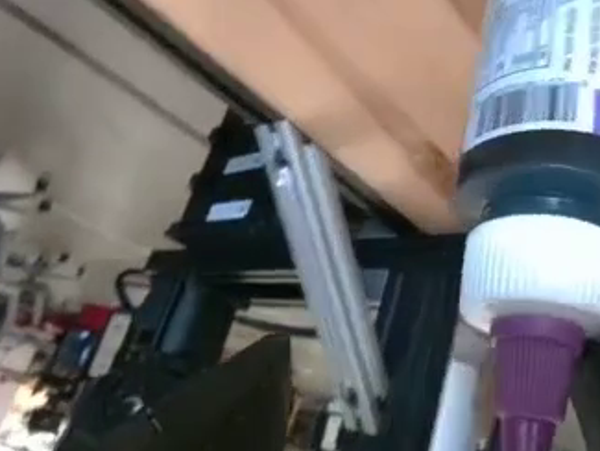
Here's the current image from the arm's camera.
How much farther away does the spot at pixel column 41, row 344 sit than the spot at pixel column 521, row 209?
Around 158.6 inches, I think.
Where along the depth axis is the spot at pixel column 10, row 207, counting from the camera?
It's roughly 141.3 inches from the lens.
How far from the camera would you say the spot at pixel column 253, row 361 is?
Around 3.7 inches.
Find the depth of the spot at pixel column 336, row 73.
Estimated at 8.1 inches.
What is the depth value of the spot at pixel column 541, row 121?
4.0 inches.
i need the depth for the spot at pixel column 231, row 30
Roughly 8.0 inches from the viewpoint.
